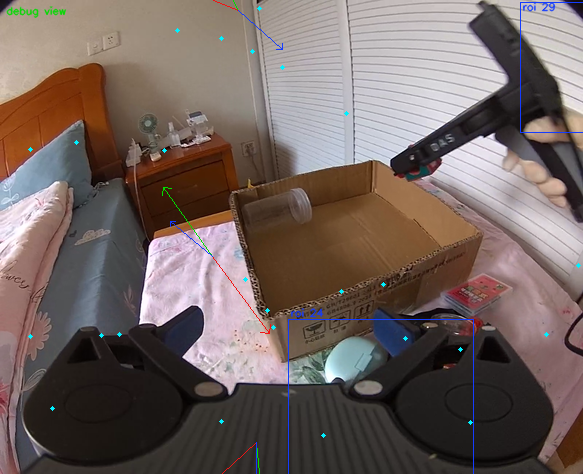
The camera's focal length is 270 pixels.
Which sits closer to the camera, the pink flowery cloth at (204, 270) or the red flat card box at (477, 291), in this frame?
red flat card box
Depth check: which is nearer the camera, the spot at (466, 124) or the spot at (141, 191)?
spot at (466, 124)
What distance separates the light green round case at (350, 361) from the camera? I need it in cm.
21.9
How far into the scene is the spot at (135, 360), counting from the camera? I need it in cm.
8.1
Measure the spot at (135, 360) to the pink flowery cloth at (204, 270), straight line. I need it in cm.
29.2
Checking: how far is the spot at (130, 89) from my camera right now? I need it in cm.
102.7
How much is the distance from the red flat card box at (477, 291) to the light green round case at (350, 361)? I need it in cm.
17.5
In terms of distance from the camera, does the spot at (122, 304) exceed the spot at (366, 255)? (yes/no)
Yes
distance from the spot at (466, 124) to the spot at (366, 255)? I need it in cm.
21.6
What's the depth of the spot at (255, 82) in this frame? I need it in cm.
130.9
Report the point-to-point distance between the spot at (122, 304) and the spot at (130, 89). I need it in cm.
110.2
